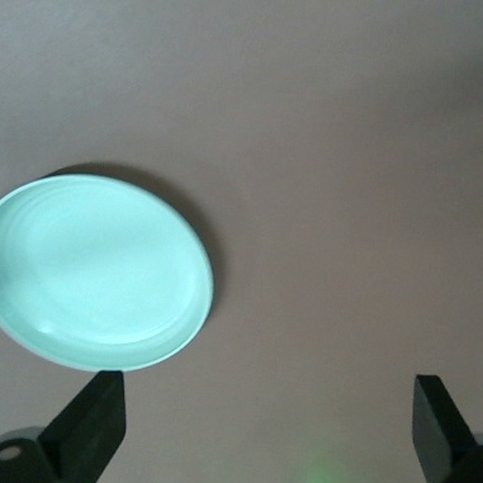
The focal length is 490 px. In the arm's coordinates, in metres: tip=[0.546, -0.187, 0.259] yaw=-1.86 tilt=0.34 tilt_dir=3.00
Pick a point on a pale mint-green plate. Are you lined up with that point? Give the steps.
Pale mint-green plate: pixel (91, 271)
Spot straight below the gripper: (270, 162)
Error right in the picture: about -0.163 m
Error up in the picture: about -0.095 m
Picture right, in the arm's axes = (cos(yaw), sin(yaw)) = (cos(-1.86), sin(-1.86)) = (-0.285, -0.958)
Picture up, in the arm's axes = (-sin(yaw), cos(yaw)) = (0.958, -0.285)
Move = error right * picture right + error up * picture up = -0.163 * (-0.285, -0.958) + (-0.095) * (0.958, -0.285) = (-0.045, 0.183) m
New position = tip + move = (0.546, -0.187) + (-0.045, 0.183) = (0.501, -0.004) m
Distance to move = sqrt((-0.045)^2 + 0.183^2) = 0.188 m
Lined up (within 0.02 m)? 0.188 >= 0.02, so no
